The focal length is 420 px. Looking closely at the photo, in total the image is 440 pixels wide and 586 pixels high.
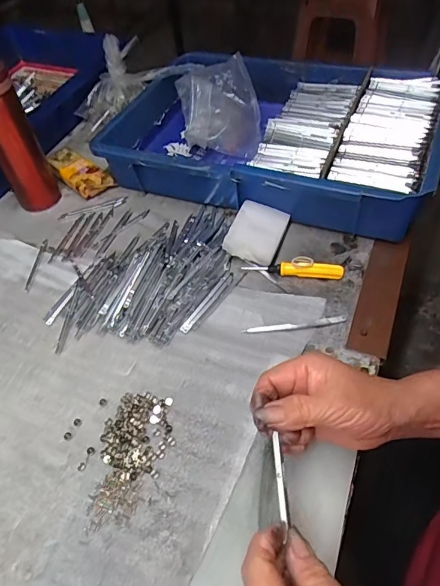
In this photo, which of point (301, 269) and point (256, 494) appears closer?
point (256, 494)

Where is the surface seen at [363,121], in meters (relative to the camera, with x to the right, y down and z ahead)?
(0.177, -0.212, 0.521)

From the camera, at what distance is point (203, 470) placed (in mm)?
356

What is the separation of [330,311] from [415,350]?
78.4 centimetres

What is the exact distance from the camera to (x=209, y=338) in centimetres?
43.3

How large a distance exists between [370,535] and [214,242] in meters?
0.358

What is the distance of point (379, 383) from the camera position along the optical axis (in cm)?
30.0

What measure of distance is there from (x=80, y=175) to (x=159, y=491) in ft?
1.403

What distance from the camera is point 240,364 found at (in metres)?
0.408

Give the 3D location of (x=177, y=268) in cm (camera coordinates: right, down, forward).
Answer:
(-4.9, -2.8, 48.0)

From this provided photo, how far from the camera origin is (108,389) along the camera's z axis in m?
0.413

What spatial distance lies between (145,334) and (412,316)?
91.5cm

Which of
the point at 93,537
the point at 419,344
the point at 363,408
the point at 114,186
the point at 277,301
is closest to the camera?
the point at 363,408

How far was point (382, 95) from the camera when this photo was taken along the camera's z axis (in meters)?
0.551

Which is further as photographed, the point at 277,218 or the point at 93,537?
the point at 277,218

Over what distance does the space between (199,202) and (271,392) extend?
0.333 meters

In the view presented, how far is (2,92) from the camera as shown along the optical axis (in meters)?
0.471

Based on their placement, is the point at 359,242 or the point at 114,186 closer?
the point at 359,242

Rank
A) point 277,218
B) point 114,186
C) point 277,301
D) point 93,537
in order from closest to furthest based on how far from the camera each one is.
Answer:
1. point 93,537
2. point 277,301
3. point 277,218
4. point 114,186

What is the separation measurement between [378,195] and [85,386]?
35.5 cm

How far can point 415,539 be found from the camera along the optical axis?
42.9cm

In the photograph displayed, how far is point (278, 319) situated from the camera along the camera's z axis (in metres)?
0.444

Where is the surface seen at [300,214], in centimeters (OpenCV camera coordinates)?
(9.7, -9.5, 50.6)
